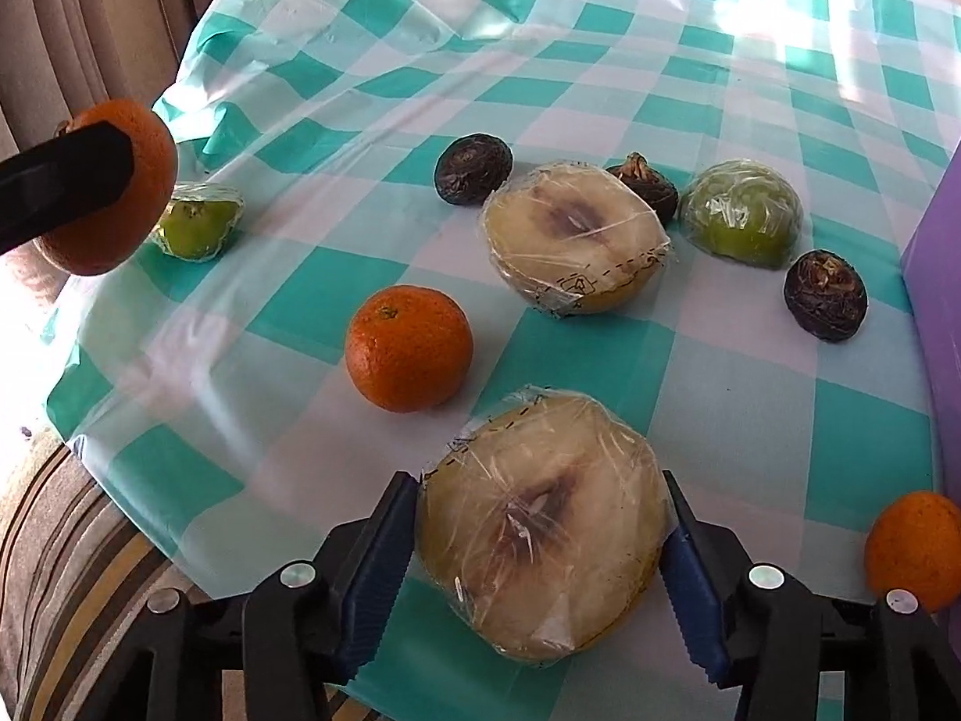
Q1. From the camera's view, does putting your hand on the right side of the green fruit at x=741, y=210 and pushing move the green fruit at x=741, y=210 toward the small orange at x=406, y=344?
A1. yes

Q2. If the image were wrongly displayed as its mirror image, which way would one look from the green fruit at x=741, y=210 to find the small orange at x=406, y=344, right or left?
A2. right

